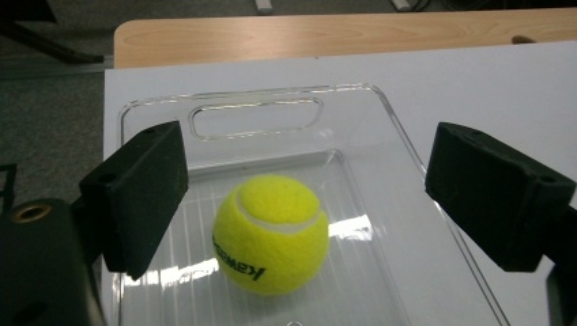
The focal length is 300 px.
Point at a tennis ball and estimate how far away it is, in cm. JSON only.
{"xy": [271, 223], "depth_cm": 14.0}
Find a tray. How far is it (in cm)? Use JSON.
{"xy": [319, 133], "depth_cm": 23.2}
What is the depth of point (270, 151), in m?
0.240
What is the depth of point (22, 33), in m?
0.938
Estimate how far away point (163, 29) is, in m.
0.333
